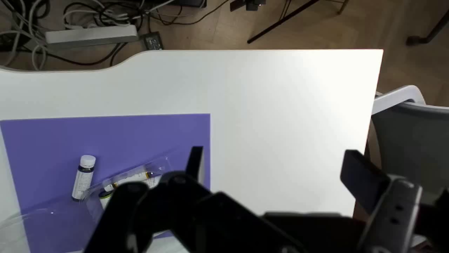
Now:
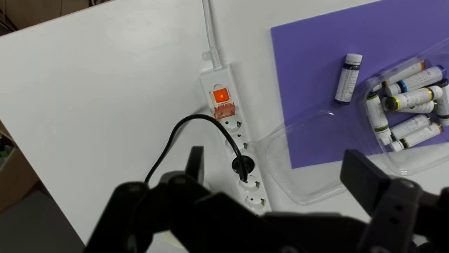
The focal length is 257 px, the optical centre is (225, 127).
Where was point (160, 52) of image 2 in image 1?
out of view
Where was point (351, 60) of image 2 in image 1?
[83, 163]
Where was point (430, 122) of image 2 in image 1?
hidden
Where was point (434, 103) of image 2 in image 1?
hidden
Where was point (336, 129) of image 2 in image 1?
[78, 220]
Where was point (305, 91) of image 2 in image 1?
[43, 183]
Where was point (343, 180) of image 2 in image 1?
on the gripper
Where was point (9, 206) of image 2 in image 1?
out of view
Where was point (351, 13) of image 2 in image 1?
[86, 122]
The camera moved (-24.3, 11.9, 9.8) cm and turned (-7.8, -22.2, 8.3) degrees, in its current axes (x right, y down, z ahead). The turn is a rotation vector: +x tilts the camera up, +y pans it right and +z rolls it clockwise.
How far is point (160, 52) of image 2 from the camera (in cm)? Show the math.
Match in image 1: out of view, so can't triangulate
Depth by eye ≈ 41.3 cm
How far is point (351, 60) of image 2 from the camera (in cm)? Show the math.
Match in image 1: (83, 163)
Lens distortion: small
With the camera's turn undone = (83, 163) rotated by (7.8, 22.2, -8.3) degrees = (199, 136)
Parallax in x = 199 - 351 = -152 px
Pixels from centre = 199 - 225 = -26 px
Depth = (focal length * move right - pixels from centre * move ahead) / parallax = (257 * (-24.3) - (-26) * 9.8) / (-152) = (-6245.1 - (-254.8)) / (-152) = -5990.3 / (-152) = 39.4 cm
